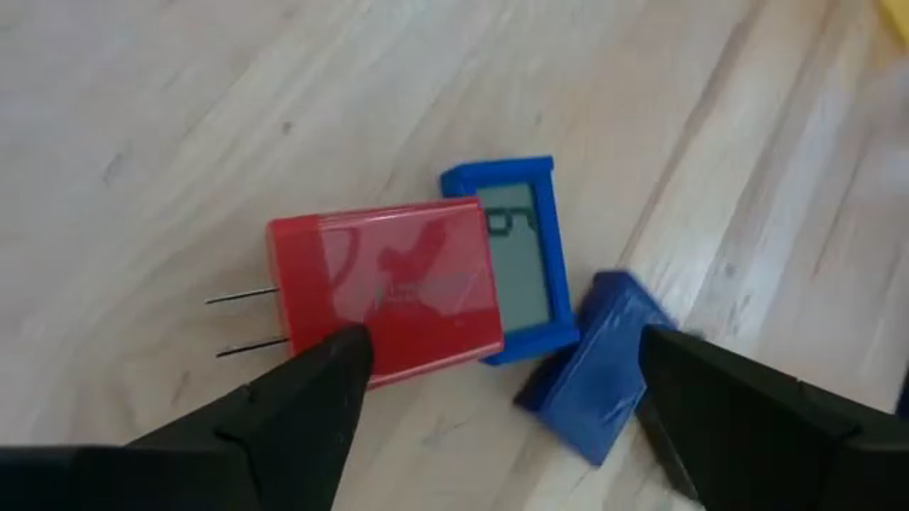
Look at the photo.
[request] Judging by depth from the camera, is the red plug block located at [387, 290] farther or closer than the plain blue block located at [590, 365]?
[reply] closer
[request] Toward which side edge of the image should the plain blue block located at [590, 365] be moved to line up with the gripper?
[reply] left
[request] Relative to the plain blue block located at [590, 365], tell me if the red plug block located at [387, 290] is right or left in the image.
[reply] left
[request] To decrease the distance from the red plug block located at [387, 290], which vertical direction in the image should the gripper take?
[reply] up
